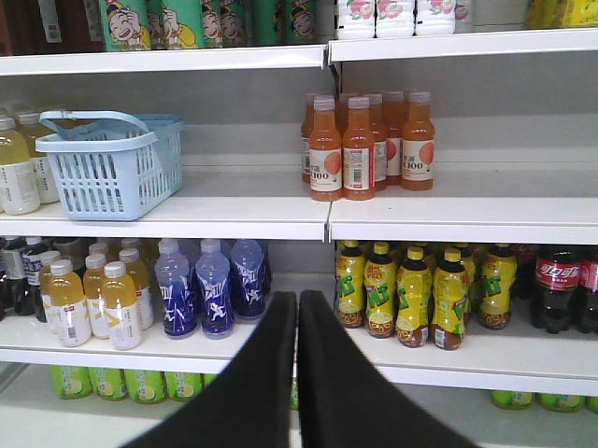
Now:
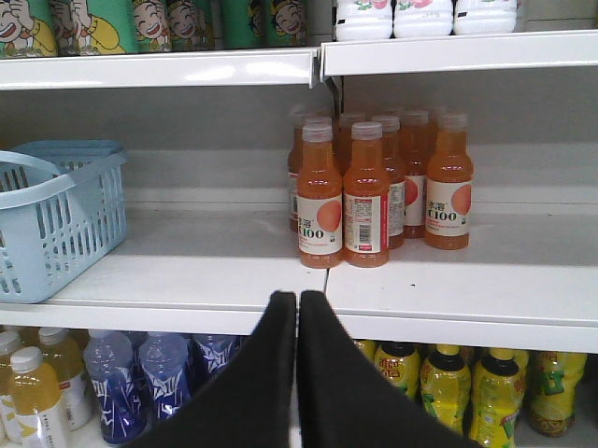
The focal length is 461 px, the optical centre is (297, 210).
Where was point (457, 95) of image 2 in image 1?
[427, 81]
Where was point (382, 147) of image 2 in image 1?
[370, 115]
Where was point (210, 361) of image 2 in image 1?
[244, 277]
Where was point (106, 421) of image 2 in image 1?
[170, 318]
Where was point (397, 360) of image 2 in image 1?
[380, 267]
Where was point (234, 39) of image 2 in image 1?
[262, 39]
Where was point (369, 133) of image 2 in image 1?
[360, 104]
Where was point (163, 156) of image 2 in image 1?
[204, 129]
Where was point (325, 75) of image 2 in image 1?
[331, 61]
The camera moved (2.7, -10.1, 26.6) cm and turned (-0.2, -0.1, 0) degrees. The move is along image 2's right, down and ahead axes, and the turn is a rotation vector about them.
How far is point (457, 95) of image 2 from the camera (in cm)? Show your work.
Same point in image 1: (427, 81)
Lens distortion: small
With the camera's turn undone = (427, 81) rotated by (0.2, 0.1, 0) degrees = (428, 79)
Parallax in x = 428 − 457 = -29 px
Pixels from centre = 428 − 297 = 131 px
Depth = (focal length × move right − pixels from centre × move ahead) / parallax = (461 × 2.7 − 131 × 26.6) / (-29) = (1244.7 − 3484.6) / (-29) = -2239.9 / (-29) = 77.2 cm
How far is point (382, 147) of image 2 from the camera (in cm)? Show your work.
Same point in image 1: (370, 115)
Lens distortion: small
With the camera's turn undone = (370, 115) rotated by (0.2, 0.1, 0) degrees = (371, 113)
Parallax in y = 113 − 147 = -34 px
Pixels from centre = 113 − 210 = -97 px
Depth = (focal length × move down − pixels from centre × move ahead) / parallax = (461 × (-10.1) − (-97) × 26.6) / (-34) = (-4656.1 − (-2580.2)) / (-34) = -2075.9 / (-34) = 61.1 cm
